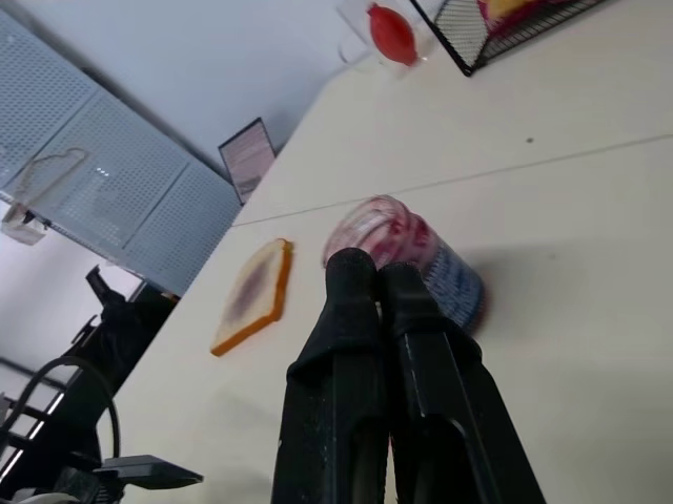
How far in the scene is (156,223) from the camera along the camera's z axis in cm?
151.3

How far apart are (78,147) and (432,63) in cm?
130.2

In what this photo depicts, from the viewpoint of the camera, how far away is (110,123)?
1.417 metres

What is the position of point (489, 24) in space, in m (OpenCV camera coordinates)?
(0.152, -0.221, 0.394)

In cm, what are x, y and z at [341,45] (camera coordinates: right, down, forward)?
(1.8, -39.4, 77.7)

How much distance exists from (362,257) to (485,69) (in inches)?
15.02

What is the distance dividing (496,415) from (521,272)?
18.4cm

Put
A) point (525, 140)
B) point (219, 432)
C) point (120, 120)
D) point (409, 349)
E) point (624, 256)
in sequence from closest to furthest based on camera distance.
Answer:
1. point (409, 349)
2. point (624, 256)
3. point (525, 140)
4. point (219, 432)
5. point (120, 120)

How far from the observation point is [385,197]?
0.710 feet

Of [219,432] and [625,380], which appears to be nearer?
[625,380]

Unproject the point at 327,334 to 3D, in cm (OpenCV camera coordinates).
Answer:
(-0.1, 1.3, 6.9)

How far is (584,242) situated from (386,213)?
0.336ft

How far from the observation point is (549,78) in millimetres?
316

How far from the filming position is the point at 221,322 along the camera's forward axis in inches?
18.59

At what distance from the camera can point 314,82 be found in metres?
0.912

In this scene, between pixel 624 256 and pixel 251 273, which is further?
pixel 251 273

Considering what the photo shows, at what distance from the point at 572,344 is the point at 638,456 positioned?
5.0cm

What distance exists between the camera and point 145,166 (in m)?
1.485

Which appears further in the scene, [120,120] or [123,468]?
[120,120]

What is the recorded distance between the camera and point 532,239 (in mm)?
235

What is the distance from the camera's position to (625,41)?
0.912ft

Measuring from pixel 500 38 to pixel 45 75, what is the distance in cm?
145.4

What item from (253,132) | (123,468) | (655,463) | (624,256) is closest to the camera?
(655,463)
